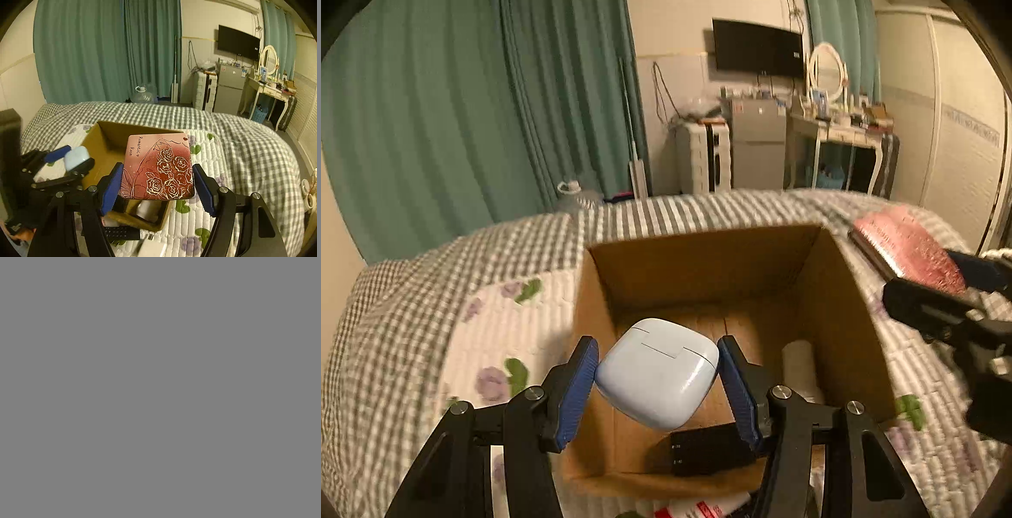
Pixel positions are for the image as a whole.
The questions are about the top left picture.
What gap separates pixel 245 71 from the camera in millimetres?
1194

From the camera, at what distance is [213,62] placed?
1.446 meters

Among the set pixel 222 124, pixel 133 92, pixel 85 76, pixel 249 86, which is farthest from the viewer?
pixel 133 92

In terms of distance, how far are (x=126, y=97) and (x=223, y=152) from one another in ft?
6.730

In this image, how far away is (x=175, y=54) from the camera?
1712mm

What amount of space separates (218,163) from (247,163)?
0.078 metres

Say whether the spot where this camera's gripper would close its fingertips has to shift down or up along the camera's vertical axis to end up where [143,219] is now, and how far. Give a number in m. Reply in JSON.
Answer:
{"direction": "down", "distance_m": 0.141}

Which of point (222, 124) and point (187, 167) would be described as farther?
point (222, 124)

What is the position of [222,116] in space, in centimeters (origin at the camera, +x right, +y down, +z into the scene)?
(26.6, -7.0, 45.7)

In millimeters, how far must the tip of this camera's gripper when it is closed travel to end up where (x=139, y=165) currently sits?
27

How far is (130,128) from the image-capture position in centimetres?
27.5

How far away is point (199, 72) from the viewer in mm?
1406

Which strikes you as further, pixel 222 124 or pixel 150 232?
pixel 222 124

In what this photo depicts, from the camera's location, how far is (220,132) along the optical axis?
0.374m

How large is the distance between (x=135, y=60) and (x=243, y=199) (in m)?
2.286

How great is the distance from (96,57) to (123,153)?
137.6 cm

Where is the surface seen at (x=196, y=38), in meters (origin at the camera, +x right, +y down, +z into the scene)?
(0.593, -1.459, 1.400)

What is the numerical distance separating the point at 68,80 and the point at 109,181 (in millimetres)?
1290

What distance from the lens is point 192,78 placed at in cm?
183.4

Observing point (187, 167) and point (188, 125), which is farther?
point (188, 125)

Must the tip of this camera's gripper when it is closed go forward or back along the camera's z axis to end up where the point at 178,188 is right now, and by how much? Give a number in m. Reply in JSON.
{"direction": "back", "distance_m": 0.035}

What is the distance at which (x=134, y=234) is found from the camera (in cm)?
19.1

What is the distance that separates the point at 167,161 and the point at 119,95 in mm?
1936

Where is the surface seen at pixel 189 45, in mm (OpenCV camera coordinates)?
(482, -1356, 1515)

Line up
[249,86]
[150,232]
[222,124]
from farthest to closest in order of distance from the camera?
[249,86] → [222,124] → [150,232]

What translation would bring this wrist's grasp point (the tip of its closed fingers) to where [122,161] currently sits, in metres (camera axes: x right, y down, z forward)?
(-0.104, 0.045, 0.200)

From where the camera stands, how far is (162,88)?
2094 mm
